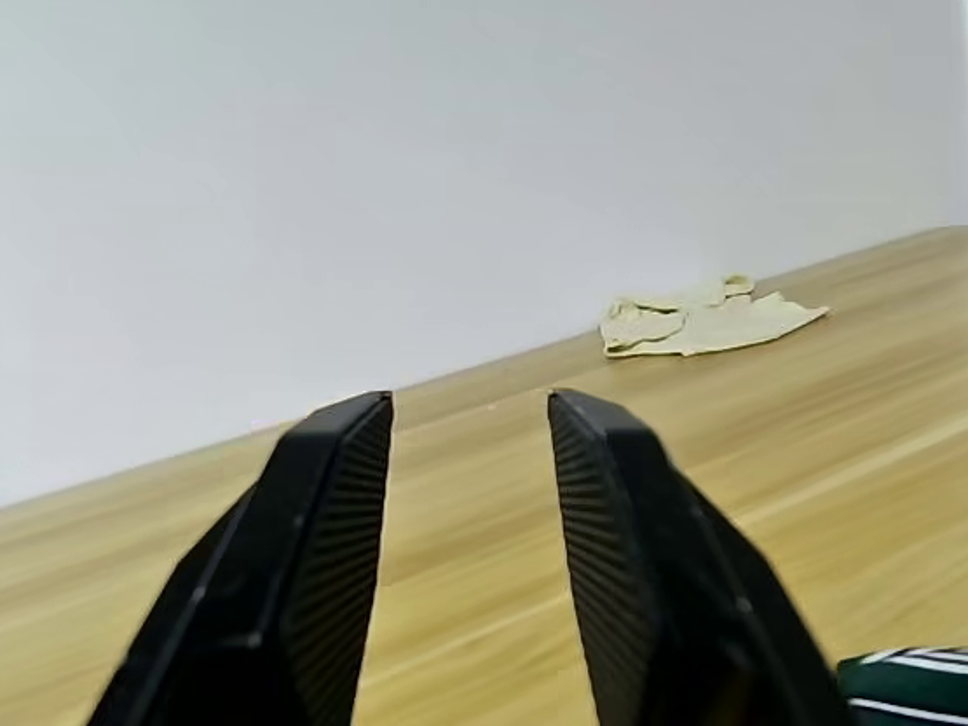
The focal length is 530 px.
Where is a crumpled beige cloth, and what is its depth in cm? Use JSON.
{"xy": [707, 320], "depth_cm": 60.8}
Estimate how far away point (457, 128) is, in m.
0.58
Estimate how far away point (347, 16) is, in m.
0.53
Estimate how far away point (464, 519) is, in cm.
33.9
